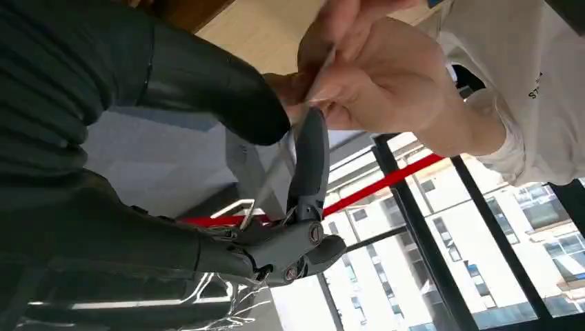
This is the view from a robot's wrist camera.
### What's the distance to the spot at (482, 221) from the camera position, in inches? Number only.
118.9

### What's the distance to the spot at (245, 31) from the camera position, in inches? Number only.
15.9

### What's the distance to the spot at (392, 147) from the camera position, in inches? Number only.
142.4

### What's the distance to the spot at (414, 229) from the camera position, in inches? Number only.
125.3

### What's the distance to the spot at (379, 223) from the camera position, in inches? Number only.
146.4

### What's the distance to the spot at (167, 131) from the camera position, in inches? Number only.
74.9

